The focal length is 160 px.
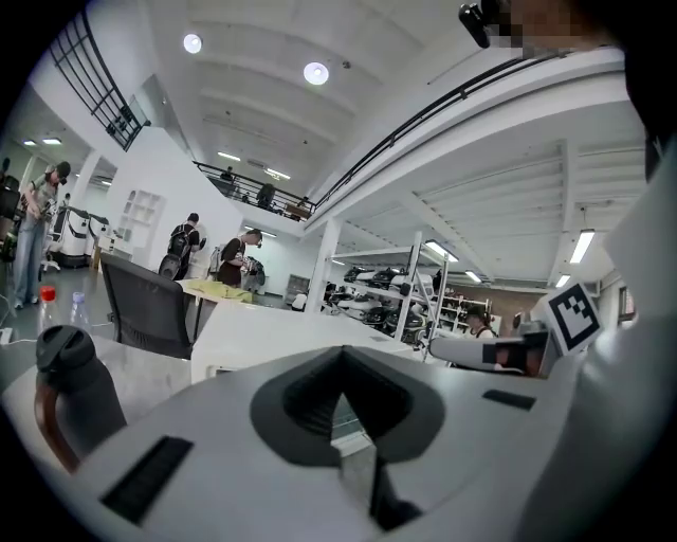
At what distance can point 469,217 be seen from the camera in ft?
7.132

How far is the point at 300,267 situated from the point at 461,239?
4.853 meters

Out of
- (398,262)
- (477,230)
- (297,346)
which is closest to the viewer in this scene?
(297,346)

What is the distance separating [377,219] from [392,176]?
1.643 metres

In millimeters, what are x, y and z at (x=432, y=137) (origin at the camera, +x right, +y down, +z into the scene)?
(928, -1310, 1175)

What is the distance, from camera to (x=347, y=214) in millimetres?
2896

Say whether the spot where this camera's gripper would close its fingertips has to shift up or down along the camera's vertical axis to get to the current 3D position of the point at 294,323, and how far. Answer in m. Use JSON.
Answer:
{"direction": "down", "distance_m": 0.070}

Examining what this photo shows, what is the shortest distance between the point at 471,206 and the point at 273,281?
5513 millimetres

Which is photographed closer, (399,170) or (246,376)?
(246,376)

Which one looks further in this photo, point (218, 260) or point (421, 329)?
point (218, 260)

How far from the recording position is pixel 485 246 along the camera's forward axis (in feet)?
9.180

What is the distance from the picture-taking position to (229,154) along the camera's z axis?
390.6 centimetres

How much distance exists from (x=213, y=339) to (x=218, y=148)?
6.514 m

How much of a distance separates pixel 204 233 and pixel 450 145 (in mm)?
4050

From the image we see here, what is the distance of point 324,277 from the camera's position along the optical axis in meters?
3.012

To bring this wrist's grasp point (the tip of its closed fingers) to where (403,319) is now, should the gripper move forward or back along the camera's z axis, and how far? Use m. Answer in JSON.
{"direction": "forward", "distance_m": 1.124}

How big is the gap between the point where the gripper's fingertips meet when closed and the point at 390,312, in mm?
1474

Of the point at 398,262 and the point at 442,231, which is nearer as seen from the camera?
the point at 398,262

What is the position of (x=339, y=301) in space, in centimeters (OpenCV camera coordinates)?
(0.4, 49.6, 238.7)

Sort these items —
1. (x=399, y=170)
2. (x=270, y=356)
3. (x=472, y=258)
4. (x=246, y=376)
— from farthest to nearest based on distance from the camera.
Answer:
(x=472, y=258)
(x=399, y=170)
(x=270, y=356)
(x=246, y=376)

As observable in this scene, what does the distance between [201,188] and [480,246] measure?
6.177 metres

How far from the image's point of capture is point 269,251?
5.098 metres

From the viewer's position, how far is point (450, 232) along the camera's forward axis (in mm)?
2733

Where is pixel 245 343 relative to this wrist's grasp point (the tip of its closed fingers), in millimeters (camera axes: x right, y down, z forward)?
(-133, 48, 75)

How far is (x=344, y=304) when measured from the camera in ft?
7.305

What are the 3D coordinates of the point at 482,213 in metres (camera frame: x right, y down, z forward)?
(2.275, -0.876, 1.927)

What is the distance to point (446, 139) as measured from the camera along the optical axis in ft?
3.404
